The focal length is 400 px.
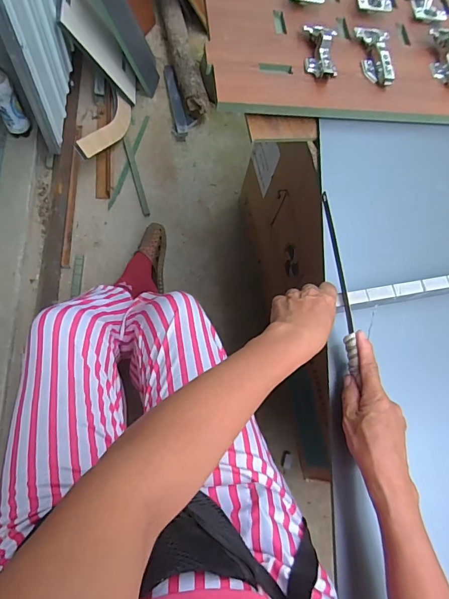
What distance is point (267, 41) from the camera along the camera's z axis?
24.91 inches

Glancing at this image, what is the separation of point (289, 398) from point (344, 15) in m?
0.795

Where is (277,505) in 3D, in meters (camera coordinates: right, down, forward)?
(0.056, 0.218, 0.418)

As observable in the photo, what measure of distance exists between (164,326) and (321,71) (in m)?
0.451

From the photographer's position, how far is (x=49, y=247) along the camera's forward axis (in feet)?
3.616

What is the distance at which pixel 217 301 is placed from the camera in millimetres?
1133

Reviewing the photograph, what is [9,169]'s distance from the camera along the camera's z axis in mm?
1138

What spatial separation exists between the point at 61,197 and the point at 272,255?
0.647 m

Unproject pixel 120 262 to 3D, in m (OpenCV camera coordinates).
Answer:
(-0.294, -0.104, 1.115)

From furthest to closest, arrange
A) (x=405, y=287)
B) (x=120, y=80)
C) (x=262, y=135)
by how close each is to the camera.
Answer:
(x=120, y=80) > (x=262, y=135) > (x=405, y=287)

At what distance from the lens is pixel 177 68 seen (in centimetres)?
138.2

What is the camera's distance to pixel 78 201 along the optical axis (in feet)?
3.848

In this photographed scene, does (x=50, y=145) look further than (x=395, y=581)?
Yes

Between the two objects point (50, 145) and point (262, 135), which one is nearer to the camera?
point (262, 135)

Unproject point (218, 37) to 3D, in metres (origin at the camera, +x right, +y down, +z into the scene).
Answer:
(-0.009, -0.402, 0.606)

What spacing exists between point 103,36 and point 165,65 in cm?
27.8

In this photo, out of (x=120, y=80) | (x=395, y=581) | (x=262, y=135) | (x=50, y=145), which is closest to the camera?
(x=395, y=581)

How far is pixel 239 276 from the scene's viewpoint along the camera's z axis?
45.19 inches

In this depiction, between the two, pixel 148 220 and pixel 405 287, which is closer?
pixel 405 287

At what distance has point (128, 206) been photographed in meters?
1.196

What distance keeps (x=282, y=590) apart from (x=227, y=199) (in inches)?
42.08

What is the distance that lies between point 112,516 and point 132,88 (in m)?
1.428

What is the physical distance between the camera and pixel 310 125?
0.615m
